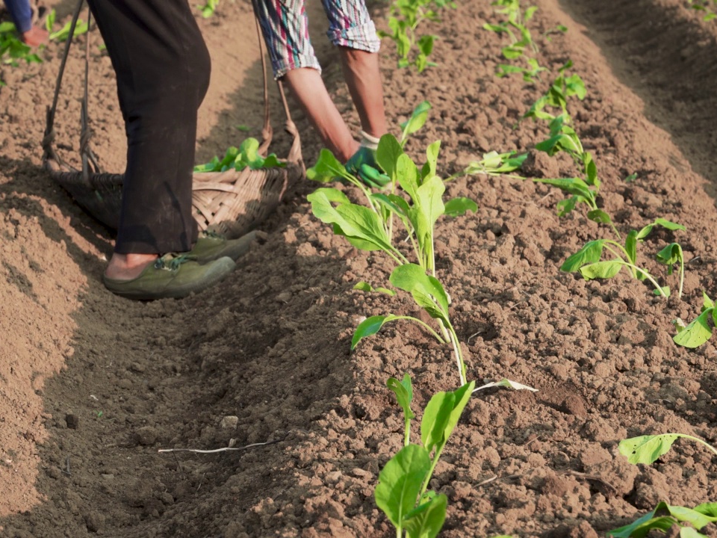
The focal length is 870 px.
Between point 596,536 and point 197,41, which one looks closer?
point 596,536

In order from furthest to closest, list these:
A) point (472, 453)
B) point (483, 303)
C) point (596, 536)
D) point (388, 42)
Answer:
point (388, 42), point (483, 303), point (472, 453), point (596, 536)

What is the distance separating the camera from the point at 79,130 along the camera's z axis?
3.85m

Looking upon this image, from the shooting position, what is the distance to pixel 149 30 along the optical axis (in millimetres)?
2438

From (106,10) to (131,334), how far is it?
1.02m

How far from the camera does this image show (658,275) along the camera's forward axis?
104 inches

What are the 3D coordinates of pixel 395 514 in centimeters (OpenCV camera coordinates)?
(6, 41, 145)

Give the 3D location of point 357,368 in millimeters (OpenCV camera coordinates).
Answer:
(-3, 240, 2113)

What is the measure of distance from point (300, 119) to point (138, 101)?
6.84ft

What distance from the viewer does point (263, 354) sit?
252 centimetres

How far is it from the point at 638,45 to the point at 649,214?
2941 millimetres

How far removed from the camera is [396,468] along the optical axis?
1447 millimetres

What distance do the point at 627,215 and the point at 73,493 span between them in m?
2.04

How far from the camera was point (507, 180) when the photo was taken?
127 inches

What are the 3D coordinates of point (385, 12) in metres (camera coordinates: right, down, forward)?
(0.18, -1.70, 5.78)

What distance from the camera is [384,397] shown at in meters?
2.02

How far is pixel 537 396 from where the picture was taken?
201cm

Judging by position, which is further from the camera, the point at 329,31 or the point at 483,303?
the point at 329,31

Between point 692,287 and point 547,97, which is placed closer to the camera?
point 692,287

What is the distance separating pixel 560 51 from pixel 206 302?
9.74 feet

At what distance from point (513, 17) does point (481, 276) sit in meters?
2.97

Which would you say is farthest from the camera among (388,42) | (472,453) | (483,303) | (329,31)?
(388,42)

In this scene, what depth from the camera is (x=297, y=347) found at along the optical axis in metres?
2.41
